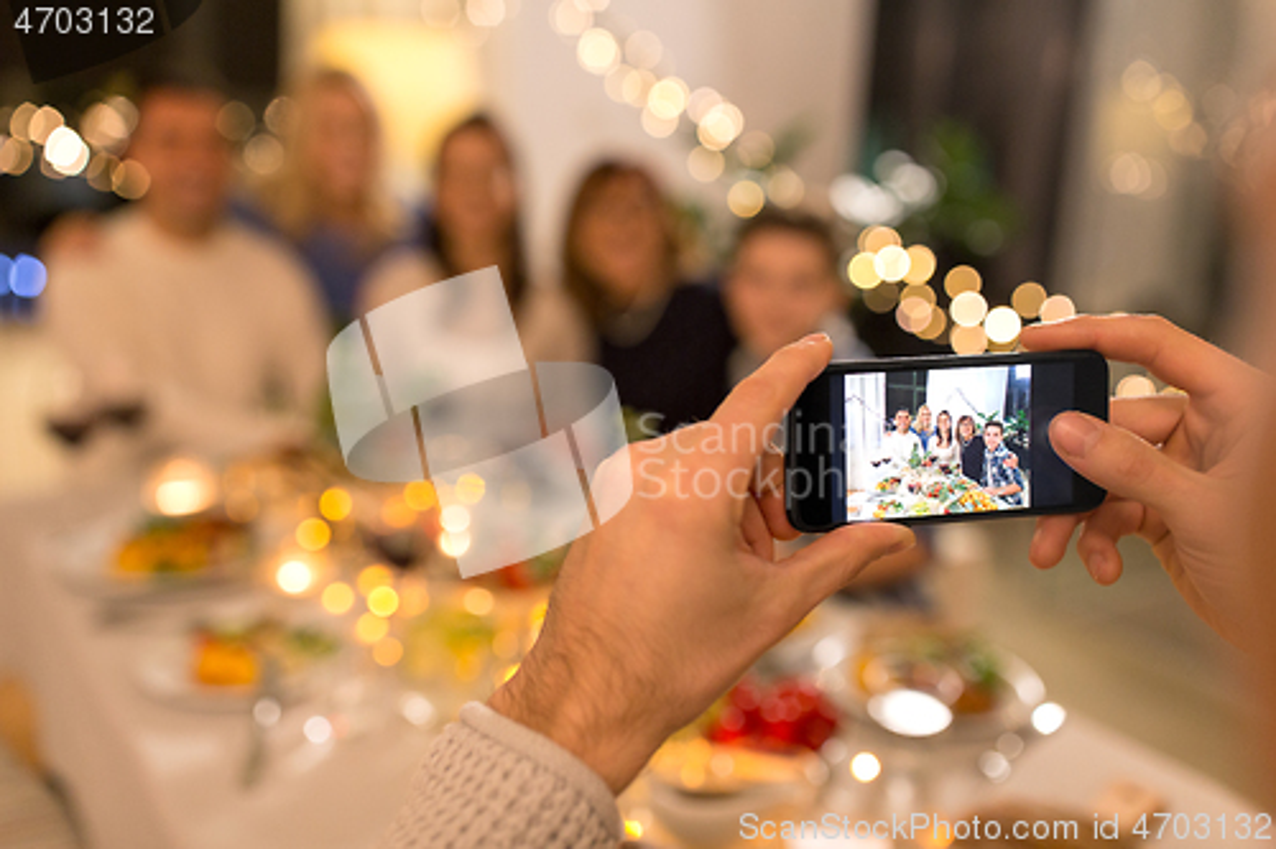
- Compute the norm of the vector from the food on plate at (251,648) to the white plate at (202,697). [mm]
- Best guess: 96 mm.
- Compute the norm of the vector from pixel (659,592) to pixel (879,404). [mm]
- Best guess: 268 mm.
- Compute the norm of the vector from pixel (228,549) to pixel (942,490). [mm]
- Best guess: 1210 mm.
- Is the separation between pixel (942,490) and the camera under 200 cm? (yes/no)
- Yes.
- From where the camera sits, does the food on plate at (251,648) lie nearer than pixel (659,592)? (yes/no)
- No.
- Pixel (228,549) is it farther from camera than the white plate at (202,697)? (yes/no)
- Yes.
